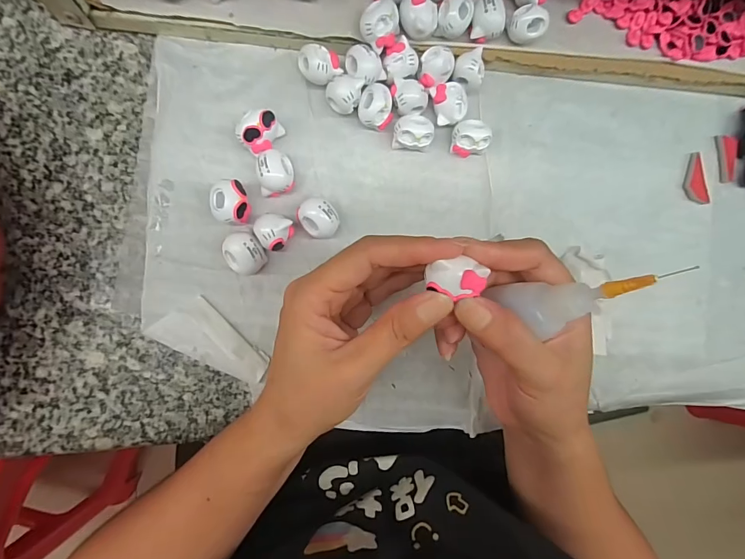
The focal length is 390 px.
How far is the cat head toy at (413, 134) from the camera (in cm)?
25.2
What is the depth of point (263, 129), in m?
0.225
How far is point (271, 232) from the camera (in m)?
0.224
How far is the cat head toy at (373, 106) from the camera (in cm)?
24.7
